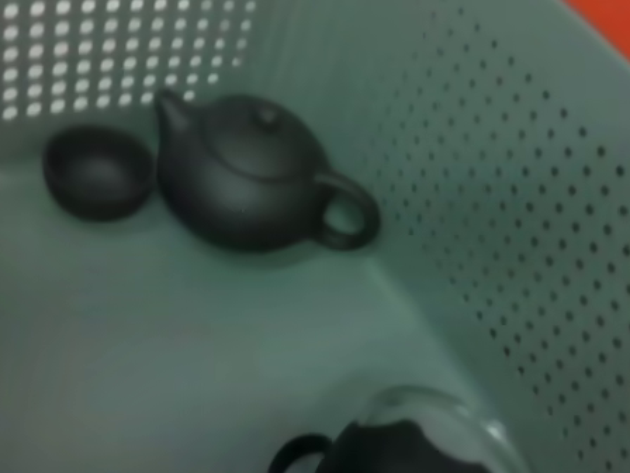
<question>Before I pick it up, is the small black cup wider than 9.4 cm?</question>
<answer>No.</answer>
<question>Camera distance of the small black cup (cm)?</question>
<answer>38.2 cm.</answer>
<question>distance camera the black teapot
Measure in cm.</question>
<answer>37.2 cm.</answer>
